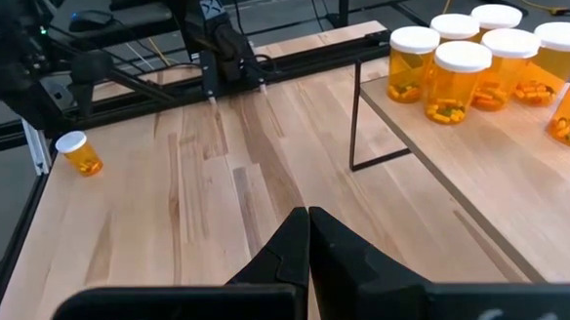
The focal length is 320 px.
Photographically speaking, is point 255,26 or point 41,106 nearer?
point 41,106

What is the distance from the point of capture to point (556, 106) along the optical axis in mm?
306

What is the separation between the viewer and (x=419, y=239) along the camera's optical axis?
0.385 metres

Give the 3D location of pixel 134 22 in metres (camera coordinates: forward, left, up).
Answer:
(0.879, 0.423, 0.385)

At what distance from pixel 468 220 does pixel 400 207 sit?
8.2cm

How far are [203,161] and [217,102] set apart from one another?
0.551 feet

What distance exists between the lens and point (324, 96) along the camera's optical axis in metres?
0.622

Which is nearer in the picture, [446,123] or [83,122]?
[446,123]

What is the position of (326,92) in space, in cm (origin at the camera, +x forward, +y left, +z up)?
(63.2, -8.3, 13.5)

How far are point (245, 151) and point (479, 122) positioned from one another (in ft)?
1.127

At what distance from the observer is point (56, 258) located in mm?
421

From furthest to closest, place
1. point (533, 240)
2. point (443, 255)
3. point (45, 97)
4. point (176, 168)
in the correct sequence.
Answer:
1. point (45, 97)
2. point (176, 168)
3. point (443, 255)
4. point (533, 240)

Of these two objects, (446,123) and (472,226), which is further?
(472,226)

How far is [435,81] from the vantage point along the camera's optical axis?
292mm

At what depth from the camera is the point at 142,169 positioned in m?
0.531

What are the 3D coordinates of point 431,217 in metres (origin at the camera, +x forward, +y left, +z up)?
(0.406, -0.189, -0.073)

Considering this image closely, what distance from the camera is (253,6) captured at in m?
3.400

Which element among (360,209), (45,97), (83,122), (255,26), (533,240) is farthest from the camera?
(255,26)

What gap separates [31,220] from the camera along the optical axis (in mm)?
475

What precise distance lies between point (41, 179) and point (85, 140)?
0.412 feet

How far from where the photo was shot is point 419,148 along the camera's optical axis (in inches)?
11.49

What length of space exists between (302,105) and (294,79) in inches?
3.82

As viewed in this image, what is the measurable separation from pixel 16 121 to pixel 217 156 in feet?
1.504
